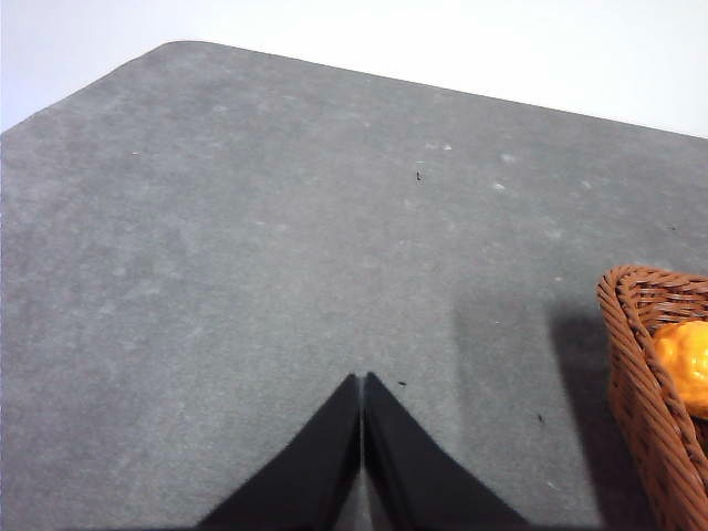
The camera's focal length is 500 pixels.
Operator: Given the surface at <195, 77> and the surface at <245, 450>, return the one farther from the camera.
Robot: surface at <195, 77>
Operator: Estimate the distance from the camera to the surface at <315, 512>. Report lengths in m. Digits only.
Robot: 0.071
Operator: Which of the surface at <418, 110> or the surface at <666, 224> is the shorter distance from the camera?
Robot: surface at <666, 224>
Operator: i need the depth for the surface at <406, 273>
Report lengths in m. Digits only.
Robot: 0.353
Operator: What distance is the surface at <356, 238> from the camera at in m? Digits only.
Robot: 0.378
